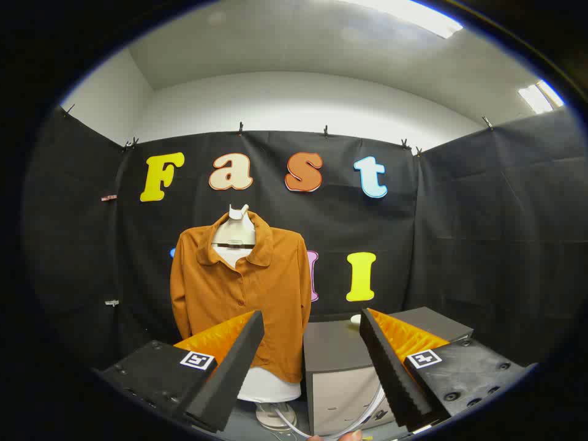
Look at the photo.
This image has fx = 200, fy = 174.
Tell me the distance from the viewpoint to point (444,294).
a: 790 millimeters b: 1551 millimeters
a
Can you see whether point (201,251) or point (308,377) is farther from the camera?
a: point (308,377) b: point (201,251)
b
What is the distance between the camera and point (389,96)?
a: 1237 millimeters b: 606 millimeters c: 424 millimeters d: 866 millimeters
a
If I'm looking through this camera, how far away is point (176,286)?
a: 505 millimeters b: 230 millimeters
a
